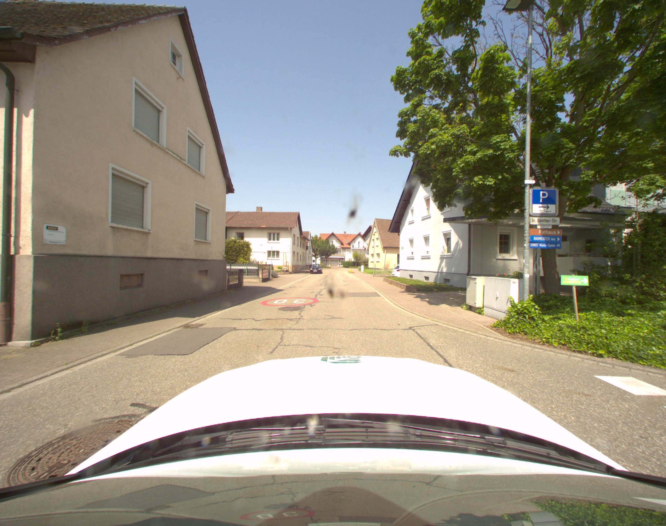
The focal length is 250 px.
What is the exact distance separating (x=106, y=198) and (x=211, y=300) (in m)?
5.21

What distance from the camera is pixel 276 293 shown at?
13.3m

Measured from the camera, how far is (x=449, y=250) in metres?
15.3

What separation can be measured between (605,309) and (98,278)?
1220cm

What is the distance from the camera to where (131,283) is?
6.87 meters

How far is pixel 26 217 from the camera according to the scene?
463 cm

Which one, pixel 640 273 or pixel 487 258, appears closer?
pixel 640 273

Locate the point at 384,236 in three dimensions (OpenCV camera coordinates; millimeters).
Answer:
(7982, -4212, 42650)

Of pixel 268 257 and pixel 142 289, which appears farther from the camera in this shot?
pixel 268 257

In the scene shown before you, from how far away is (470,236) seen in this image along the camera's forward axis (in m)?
12.9

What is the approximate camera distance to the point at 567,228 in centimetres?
1392

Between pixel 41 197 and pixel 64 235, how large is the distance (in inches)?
31.0

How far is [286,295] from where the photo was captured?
12.3m

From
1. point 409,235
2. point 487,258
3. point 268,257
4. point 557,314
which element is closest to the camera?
point 557,314

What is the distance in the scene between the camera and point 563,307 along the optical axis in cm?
667

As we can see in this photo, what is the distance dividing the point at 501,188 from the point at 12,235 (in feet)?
36.0

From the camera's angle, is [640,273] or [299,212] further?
[299,212]

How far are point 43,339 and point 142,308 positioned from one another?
8.28ft

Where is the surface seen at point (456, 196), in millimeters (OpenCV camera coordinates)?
(3787, -2042, 7958)

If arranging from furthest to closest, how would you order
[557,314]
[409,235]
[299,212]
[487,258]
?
[299,212] → [409,235] → [487,258] → [557,314]

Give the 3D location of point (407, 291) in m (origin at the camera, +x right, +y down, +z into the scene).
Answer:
(3.57, 1.51, 12.81)

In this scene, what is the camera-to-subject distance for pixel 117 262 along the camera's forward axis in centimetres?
631

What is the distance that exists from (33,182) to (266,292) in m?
9.67
